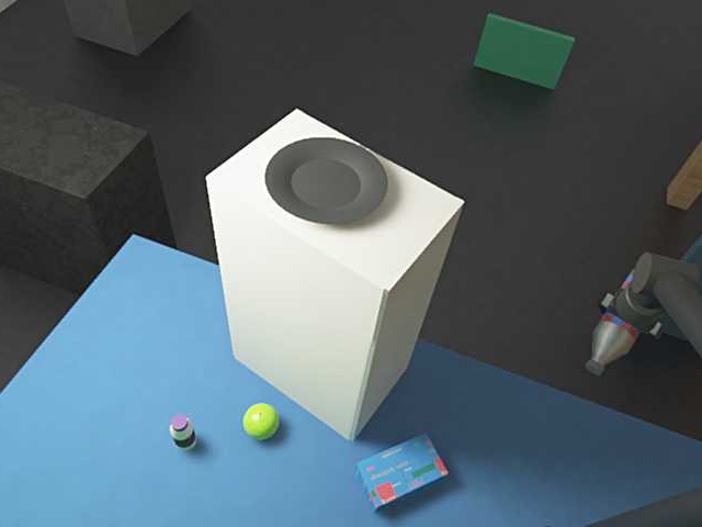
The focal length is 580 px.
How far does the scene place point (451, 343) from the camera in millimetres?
2203

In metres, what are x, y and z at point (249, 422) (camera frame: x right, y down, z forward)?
(-0.207, 0.324, 1.201)

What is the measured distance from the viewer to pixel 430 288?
1076mm

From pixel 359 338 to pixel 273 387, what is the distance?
45.0cm

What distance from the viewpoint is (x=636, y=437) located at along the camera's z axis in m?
1.312

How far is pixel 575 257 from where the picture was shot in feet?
8.261

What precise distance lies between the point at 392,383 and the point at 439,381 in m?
0.128

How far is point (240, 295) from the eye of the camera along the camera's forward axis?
3.633 ft

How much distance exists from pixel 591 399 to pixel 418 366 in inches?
41.59

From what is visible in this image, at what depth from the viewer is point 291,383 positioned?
4.077 feet

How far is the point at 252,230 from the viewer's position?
91.8 cm

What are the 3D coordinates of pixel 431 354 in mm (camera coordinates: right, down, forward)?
(194, 218, 1400)

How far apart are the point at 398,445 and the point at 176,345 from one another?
21.88 inches

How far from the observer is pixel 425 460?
119.4 cm

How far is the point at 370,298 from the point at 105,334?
795 mm

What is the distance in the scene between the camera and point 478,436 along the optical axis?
128.4 cm

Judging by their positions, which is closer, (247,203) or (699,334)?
(699,334)

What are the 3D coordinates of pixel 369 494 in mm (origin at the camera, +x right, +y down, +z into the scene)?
(36, 458, 1158)

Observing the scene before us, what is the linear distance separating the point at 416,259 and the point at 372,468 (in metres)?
0.533
